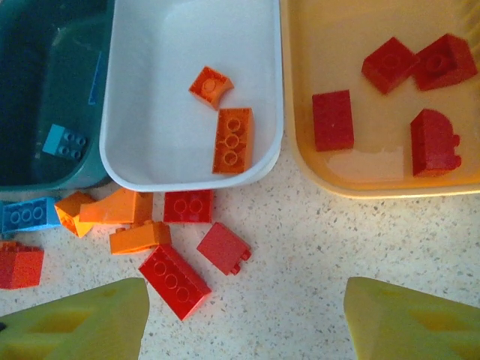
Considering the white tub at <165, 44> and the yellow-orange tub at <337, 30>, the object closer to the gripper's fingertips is the yellow-orange tub.
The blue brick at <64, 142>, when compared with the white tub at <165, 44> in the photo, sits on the left.
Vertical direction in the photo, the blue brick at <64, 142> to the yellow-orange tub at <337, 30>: up.
